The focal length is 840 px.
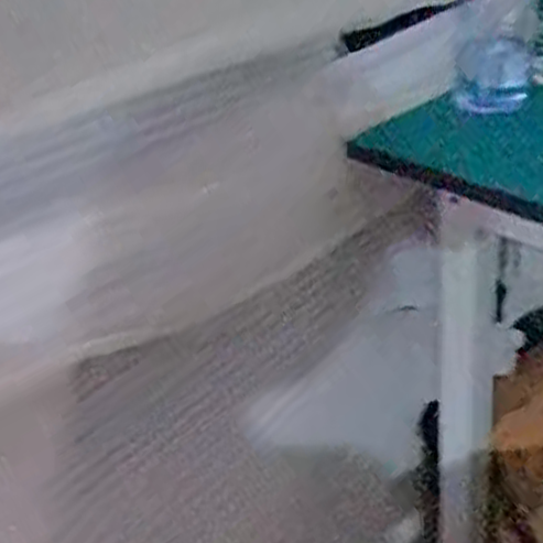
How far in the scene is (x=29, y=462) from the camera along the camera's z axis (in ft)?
1.94

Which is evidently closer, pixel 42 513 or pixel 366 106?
pixel 42 513

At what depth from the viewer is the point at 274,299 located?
29.98 inches

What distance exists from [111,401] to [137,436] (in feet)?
0.14

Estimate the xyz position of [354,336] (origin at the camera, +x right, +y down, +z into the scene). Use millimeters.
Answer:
(83, 65, 841)

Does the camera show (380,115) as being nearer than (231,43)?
No

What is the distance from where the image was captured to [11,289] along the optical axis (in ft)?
1.92

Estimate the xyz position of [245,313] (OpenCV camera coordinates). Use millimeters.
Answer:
(-23, 37, 738)

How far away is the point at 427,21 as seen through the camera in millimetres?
767

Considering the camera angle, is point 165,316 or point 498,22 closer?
point 165,316

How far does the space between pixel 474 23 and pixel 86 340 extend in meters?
0.46

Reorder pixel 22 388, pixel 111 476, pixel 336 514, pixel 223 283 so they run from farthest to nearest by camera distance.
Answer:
pixel 336 514, pixel 223 283, pixel 111 476, pixel 22 388

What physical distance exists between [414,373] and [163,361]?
0.34m

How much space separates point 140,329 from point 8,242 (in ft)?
0.40

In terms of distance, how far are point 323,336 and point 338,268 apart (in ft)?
0.23

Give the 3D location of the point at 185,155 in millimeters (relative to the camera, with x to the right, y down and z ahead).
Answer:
(-72, -98, 707)

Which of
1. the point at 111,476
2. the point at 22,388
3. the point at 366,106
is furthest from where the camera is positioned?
the point at 366,106

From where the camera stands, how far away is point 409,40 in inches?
30.30

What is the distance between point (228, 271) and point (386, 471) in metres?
0.36

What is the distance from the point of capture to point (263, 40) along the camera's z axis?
0.70 meters

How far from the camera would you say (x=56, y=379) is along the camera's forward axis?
1.934ft

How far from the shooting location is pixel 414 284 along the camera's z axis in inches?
32.42

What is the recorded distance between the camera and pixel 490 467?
100.9 cm
